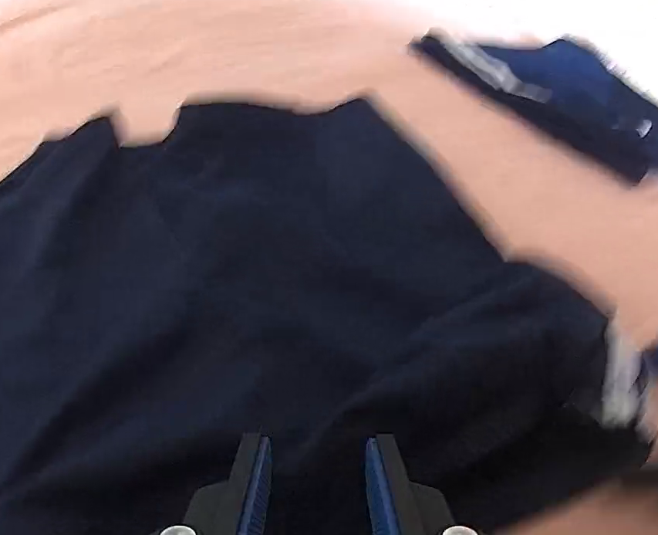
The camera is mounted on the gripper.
the surface at <240, 390> range from camera (mm) ... 164
depth at the surface at <249, 35> (mm) ... 402
depth reading for the surface at <116, 319> (mm) ... 180
dist the surface at <240, 390> to the surface at <249, 35> (mm) ... 356
point-to-point distance the surface at <443, 55>–the surface at <447, 111> (mm) ... 101
the surface at <221, 60> range from camera (mm) ... 359
